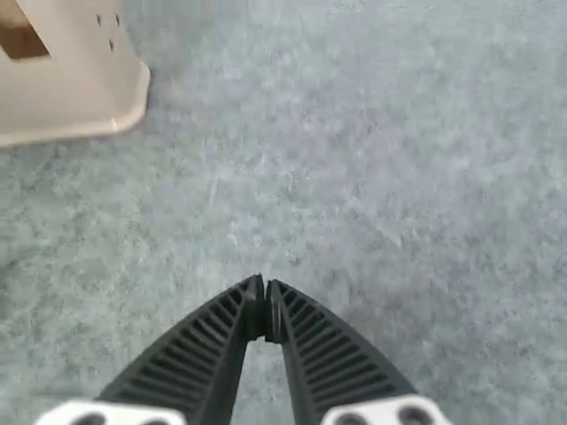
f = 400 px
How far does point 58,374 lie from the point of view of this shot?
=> 0.185 m
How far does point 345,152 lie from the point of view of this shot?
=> 0.239 m
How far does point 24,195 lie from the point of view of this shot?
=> 0.238 m
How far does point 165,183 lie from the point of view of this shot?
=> 0.236 m
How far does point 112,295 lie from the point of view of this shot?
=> 0.203 m
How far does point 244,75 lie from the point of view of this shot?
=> 0.280 m
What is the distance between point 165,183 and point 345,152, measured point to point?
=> 0.109 m
